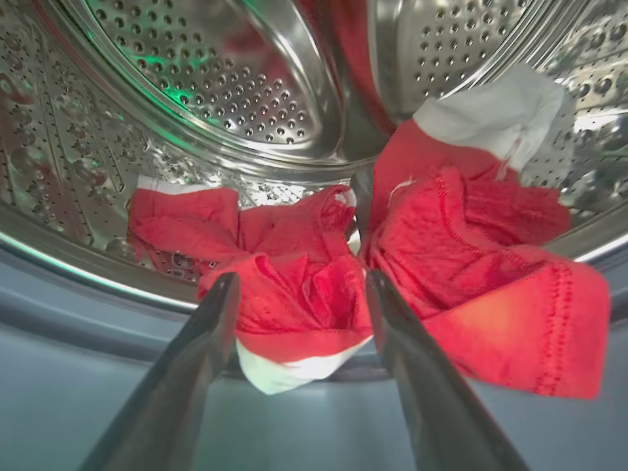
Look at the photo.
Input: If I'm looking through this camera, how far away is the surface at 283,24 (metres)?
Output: Around 0.32 m.
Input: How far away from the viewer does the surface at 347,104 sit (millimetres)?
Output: 366 mm from the camera.
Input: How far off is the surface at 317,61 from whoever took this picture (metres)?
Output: It's about 0.35 m away.
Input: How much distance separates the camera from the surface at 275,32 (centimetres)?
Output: Close to 33 cm.
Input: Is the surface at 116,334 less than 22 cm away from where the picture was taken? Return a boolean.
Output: true
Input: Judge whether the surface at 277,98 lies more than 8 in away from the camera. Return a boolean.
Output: true
